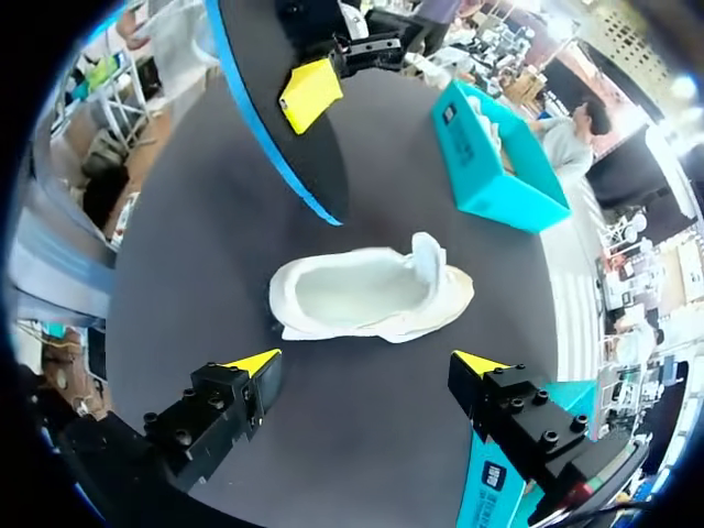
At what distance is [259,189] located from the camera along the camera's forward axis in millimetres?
332

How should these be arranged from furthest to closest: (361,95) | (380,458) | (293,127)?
(361,95) > (380,458) > (293,127)

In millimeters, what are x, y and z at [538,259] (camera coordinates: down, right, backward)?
(-31, 459, -498)

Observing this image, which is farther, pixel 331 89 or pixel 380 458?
pixel 380 458

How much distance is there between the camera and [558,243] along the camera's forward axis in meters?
1.99

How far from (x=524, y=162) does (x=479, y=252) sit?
40.9cm

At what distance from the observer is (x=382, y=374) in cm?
30.6

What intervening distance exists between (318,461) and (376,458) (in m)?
0.09

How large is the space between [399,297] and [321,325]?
0.09m

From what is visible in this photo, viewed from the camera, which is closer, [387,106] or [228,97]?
[228,97]

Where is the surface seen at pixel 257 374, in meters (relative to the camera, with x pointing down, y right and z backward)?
(0.041, -0.043, -0.077)

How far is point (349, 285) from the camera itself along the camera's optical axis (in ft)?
0.83

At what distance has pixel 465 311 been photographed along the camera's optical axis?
376 mm

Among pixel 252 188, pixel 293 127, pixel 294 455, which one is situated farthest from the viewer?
pixel 252 188

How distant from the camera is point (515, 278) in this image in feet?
1.45

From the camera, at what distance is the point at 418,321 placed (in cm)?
27.8

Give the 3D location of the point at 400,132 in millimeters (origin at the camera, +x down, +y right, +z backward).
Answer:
(-324, 79, -471)

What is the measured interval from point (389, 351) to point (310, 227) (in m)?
0.22

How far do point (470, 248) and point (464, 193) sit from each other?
0.369 feet

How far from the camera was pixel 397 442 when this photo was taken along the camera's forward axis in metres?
0.28

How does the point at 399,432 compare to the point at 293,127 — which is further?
the point at 399,432

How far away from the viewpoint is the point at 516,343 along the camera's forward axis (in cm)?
39.5

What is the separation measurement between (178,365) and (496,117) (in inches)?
37.68
